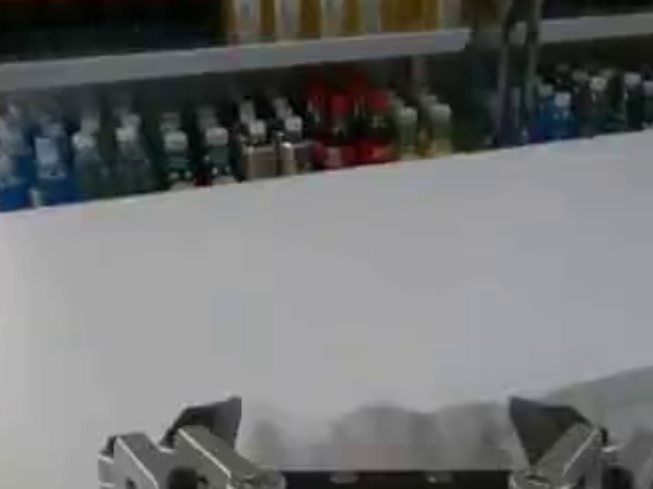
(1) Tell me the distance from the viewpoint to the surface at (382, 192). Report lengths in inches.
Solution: around 15.6 in
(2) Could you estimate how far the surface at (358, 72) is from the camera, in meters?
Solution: around 1.349 m
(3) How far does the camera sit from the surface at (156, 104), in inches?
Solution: around 52.1 in
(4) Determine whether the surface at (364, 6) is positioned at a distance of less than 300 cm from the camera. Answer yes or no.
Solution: yes
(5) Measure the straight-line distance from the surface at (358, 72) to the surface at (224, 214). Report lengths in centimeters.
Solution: around 103.6 cm
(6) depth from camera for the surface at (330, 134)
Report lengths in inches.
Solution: around 48.2 in
